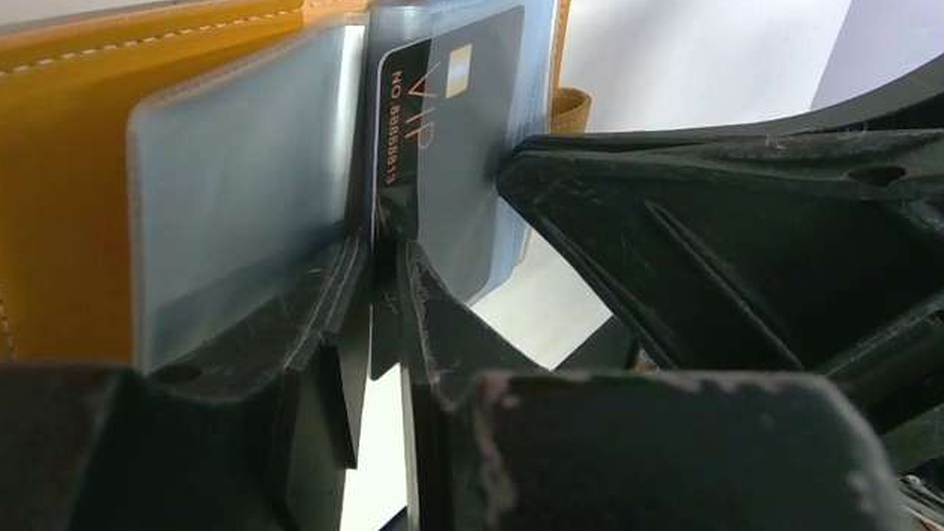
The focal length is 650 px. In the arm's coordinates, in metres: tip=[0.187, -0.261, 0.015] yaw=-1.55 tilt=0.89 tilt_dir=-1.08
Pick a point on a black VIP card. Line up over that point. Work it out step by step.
Black VIP card: at (399, 125)
Where the gripper would land: (353, 234)
Offset right in the image ≈ 0.002 m
Offset up in the image ≈ 0.032 m
Image right, in the arm's axes = (cos(yaw), sin(yaw)) = (cos(-1.55), sin(-1.55)) = (0.021, -1.000)
Image up, in the arm's axes = (-sin(yaw), cos(yaw)) = (1.000, 0.021)
Move = offset right × image right + offset up × image up = 0.002 × (0.021, -1.000) + 0.032 × (1.000, 0.021) = (0.032, -0.001) m
Goal = tip + move = (0.187, -0.261) + (0.032, -0.001) = (0.219, -0.262) m
Length of the move = √(0.032² + (-0.001)²) = 0.032 m
Already lined up (within 0.02 m)? 0.032 ≥ 0.02, so no
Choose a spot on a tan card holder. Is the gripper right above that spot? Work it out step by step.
Tan card holder: at (41, 155)
Where the gripper would land: (353, 234)
Offset right in the image ≈ -0.062 m
Offset up in the image ≈ 0.048 m
Image right, in the arm's axes = (cos(yaw), sin(yaw)) = (cos(-1.55), sin(-1.55)) = (0.021, -1.000)
Image up, in the arm's axes = (-sin(yaw), cos(yaw)) = (1.000, 0.021)
Move = offset right × image right + offset up × image up = -0.062 × (0.021, -1.000) + 0.048 × (1.000, 0.021) = (0.047, 0.063) m
Goal = tip + move = (0.187, -0.261) + (0.047, 0.063) = (0.234, -0.198) m
Length of the move = √(0.047² + 0.063²) = 0.079 m
Lined up (within 0.02 m)? 0.079 ≥ 0.02, so no
